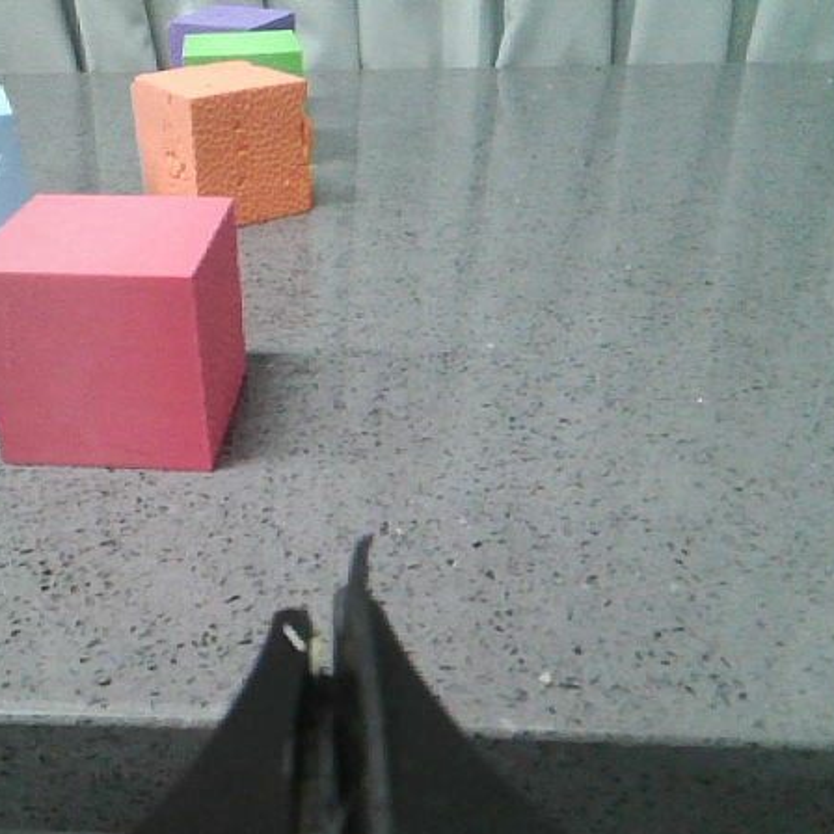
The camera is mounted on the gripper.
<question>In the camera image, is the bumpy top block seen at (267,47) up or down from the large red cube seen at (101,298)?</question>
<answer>Up</answer>
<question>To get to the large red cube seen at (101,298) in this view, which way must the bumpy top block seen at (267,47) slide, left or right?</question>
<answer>Left</answer>
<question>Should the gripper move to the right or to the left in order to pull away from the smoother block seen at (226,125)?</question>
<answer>Right</answer>
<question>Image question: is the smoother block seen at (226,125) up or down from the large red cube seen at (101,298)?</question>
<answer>Up</answer>
